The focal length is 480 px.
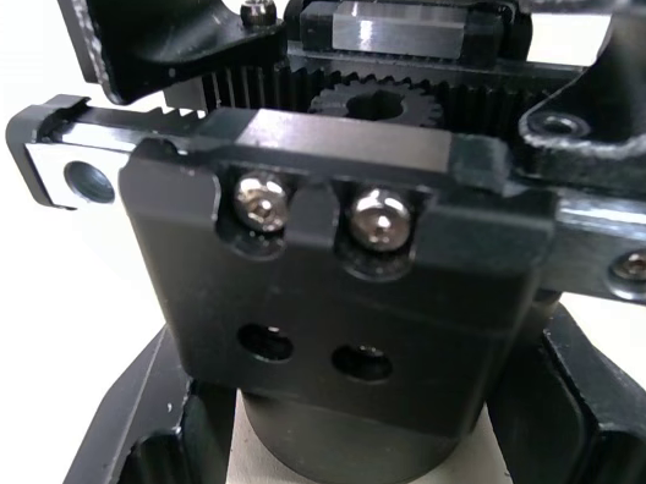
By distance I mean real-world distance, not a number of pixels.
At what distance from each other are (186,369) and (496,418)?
51mm

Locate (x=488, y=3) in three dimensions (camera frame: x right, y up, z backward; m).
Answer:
(0.025, 0.037, -0.075)

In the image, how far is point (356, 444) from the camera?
2.78 inches

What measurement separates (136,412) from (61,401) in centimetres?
4.6

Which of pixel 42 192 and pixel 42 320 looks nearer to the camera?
pixel 42 192

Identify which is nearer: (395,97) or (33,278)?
(395,97)

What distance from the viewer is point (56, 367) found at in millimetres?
100

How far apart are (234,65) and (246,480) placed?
0.070 meters

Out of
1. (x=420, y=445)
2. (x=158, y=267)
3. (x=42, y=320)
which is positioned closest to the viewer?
(x=158, y=267)

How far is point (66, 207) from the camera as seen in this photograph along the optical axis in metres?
0.065

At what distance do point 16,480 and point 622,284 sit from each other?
10.1cm

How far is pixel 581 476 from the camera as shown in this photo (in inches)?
2.35

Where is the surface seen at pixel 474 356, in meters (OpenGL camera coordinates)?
(0.016, -0.012, -0.049)

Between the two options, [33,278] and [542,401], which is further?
[33,278]

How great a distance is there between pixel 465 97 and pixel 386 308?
36 mm

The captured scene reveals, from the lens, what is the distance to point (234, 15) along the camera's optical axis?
6.5 cm

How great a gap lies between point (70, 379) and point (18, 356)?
0.015m

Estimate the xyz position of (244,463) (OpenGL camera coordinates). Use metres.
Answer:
(-0.015, -0.041, -0.087)

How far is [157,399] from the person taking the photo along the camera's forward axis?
0.061 m

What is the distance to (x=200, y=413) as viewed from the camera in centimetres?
6.3

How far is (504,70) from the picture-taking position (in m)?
0.070

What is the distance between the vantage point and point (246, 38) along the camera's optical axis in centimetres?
6.3

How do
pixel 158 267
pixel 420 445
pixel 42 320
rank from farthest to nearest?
pixel 42 320 → pixel 420 445 → pixel 158 267
